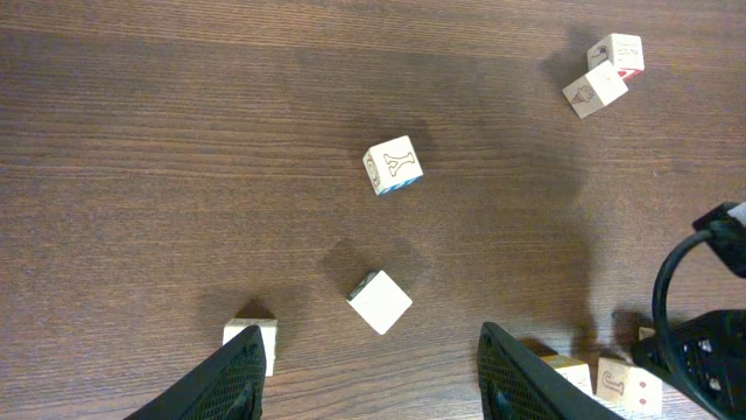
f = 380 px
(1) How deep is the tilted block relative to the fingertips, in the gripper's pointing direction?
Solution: 12.6 centimetres
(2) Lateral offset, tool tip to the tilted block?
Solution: right: 0.4 centimetres
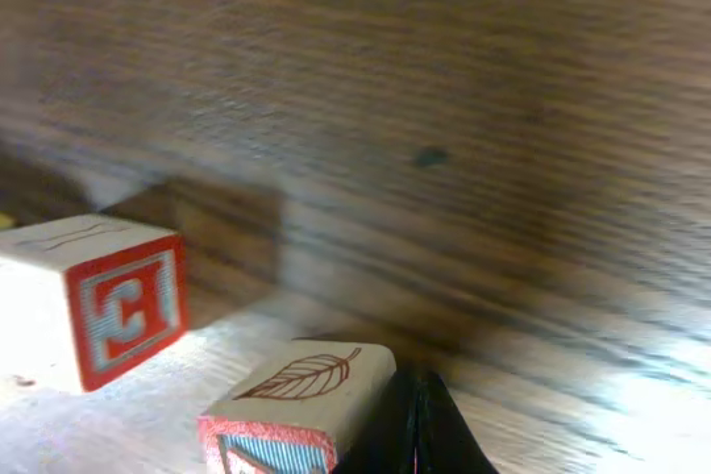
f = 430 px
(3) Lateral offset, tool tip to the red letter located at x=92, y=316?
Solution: left: 6.8 centimetres
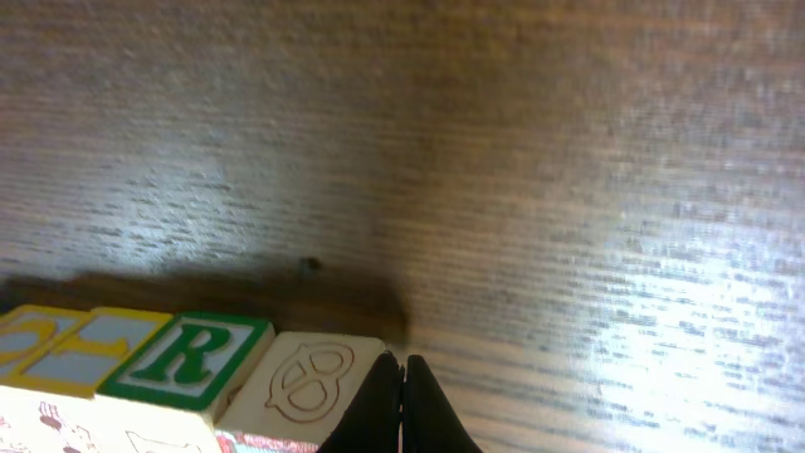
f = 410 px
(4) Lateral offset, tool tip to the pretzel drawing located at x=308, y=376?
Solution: left: 2.0 centimetres
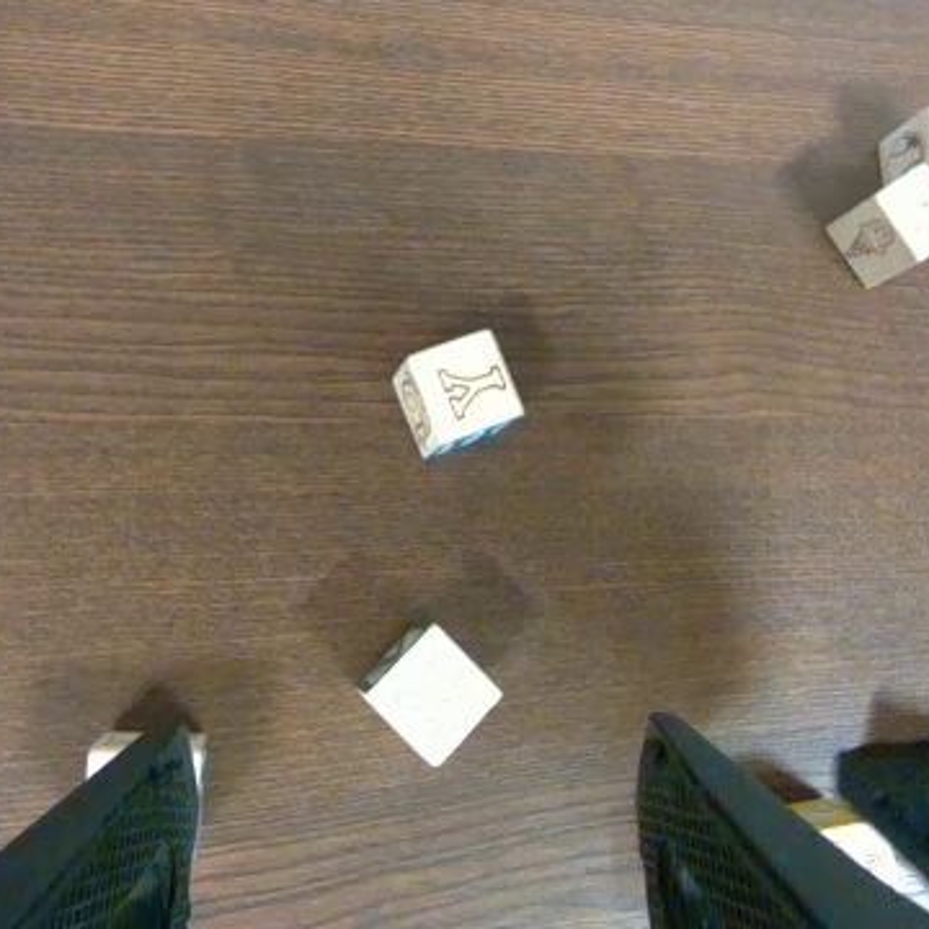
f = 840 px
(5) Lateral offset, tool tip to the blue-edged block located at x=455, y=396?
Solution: right: 1.1 centimetres
